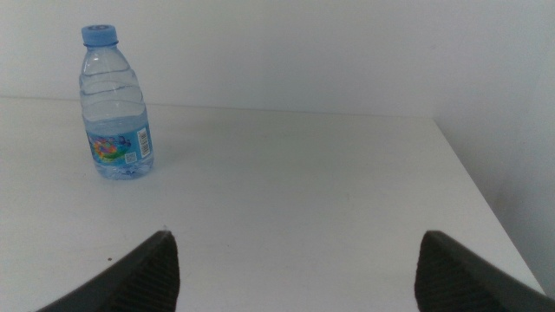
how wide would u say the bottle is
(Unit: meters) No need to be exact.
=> 0.06 m
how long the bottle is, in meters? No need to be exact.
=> 0.16 m
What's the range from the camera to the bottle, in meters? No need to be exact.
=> 0.40 m
